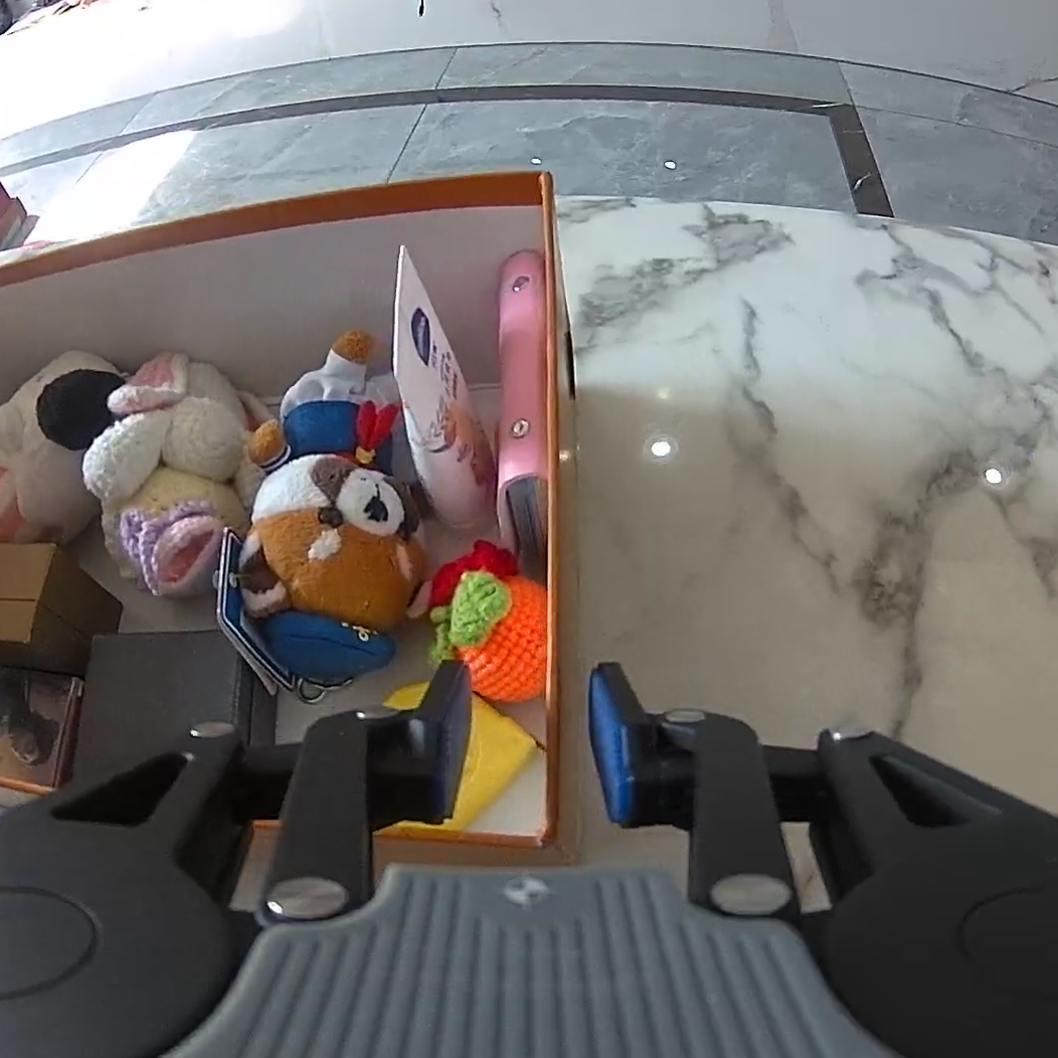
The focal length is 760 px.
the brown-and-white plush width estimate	5.8 centimetres.
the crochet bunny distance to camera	24.6 centimetres.
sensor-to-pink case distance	22.7 centimetres.
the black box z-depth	22.9 centimetres.
